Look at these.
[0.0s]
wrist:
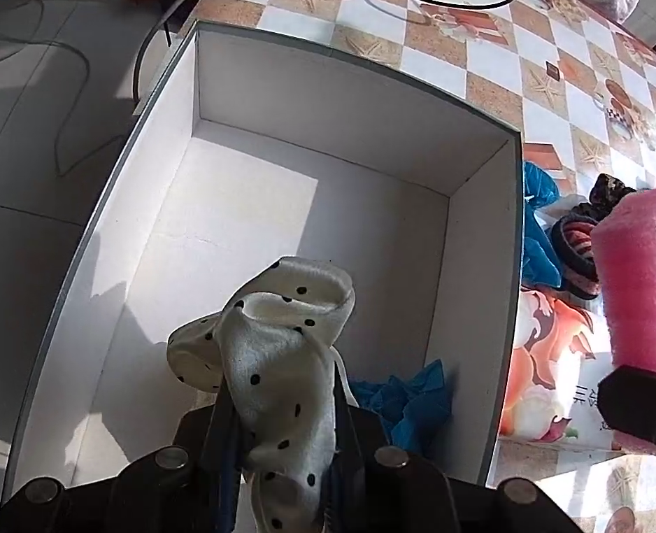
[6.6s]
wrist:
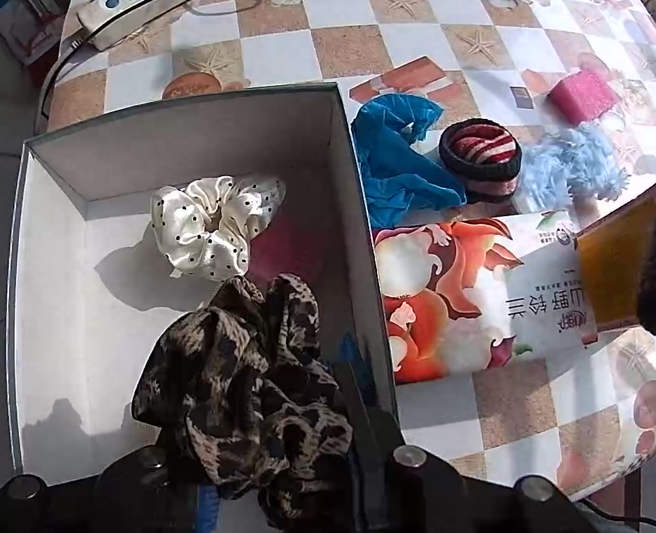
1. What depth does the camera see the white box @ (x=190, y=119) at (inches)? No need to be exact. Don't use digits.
ten inches
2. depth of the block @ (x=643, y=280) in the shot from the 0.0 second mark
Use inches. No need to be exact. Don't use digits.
three inches
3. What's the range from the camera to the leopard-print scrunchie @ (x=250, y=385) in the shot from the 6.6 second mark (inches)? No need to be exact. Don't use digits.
three inches
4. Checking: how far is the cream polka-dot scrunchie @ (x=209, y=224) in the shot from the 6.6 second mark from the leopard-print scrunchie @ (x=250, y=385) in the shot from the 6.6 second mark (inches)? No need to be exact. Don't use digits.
eight inches
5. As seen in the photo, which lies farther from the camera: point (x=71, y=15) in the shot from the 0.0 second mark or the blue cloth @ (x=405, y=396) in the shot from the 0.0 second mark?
point (x=71, y=15) in the shot from the 0.0 second mark
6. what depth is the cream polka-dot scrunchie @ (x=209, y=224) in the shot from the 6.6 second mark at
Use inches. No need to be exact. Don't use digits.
ten inches
